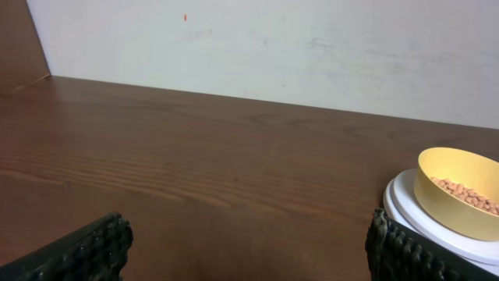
Question: Tell me whether the scale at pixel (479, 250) is above or below the gripper axis in the wrist view, and how far. (Unit: centimeters) Format: JSON Positive means down.
Answer: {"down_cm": 13.8}

Question: In which direction and by how much should the end effector translate sideways to align with the yellow bowl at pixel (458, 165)? (Unit: centimeters) Format: JSON Count right as positive.
Answer: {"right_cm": 26.5}

Question: How far is it, along the gripper's heading, from the fingertips to the yellow bowl? (Unit: centimeters) Format: JSON
Answer: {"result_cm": 20.4}

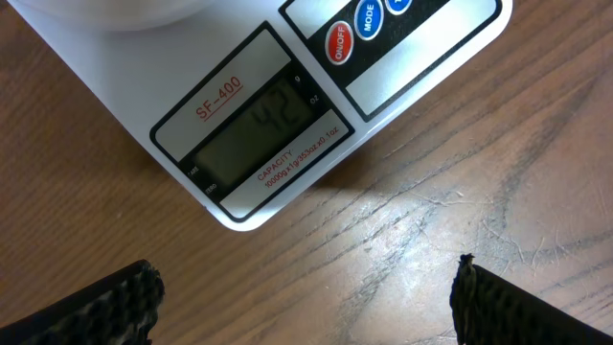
Question: Tell me whether the scale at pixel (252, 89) is above or below the gripper axis in the wrist view, and how far. (Unit: centimeters) Format: JSON Use signs: + is down.
Answer: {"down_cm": -4.7}

Question: In which direction and by how much should the end effector translate sideways to align with the scale? (Unit: centimeters) Format: JSON Count right as positive.
Answer: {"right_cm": -2.2}

Question: How far is it, along the gripper's heading, from the fingertips to the display? (Unit: centimeters) Format: JSON
Answer: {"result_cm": 5.3}

